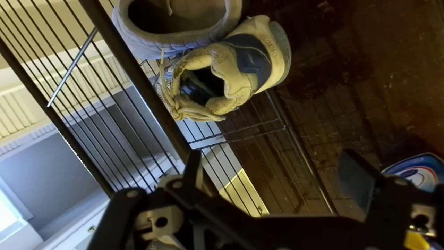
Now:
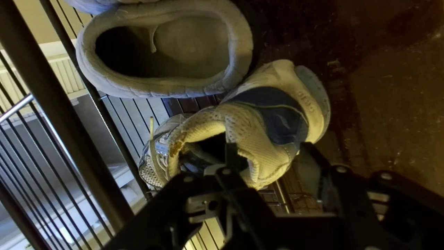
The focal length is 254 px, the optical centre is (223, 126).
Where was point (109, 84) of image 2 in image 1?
[140, 42]
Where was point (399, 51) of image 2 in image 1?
out of view
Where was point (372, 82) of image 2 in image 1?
[358, 15]
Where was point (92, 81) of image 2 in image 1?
[128, 43]
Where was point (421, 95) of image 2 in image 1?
[402, 17]
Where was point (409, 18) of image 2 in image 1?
out of view
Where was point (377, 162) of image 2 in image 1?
[374, 89]
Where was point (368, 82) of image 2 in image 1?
[354, 16]
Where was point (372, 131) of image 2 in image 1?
[365, 60]
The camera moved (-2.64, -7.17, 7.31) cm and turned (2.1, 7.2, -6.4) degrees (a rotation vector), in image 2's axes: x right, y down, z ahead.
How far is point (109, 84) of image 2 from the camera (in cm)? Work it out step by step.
In image 1: (140, 42)
Lens distortion: small
With the camera's turn undone = (140, 42) rotated by (-2.1, -7.2, 6.4) degrees = (114, 38)
Shift in y = 38 - 84 = -46 px
Pixels from centre = 38 - 126 = -88 px
Depth = (focal length * move down - pixels from centre * move ahead) / shift = (254 * (-7.17) - (-88) * 7.31) / (-46) = (-1821.18 - (-643.28)) / (-46) = -1177.9 / (-46) = 25.6 cm
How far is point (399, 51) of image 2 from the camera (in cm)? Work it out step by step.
In image 1: out of view, so can't triangulate
Depth ≈ 29.8 cm
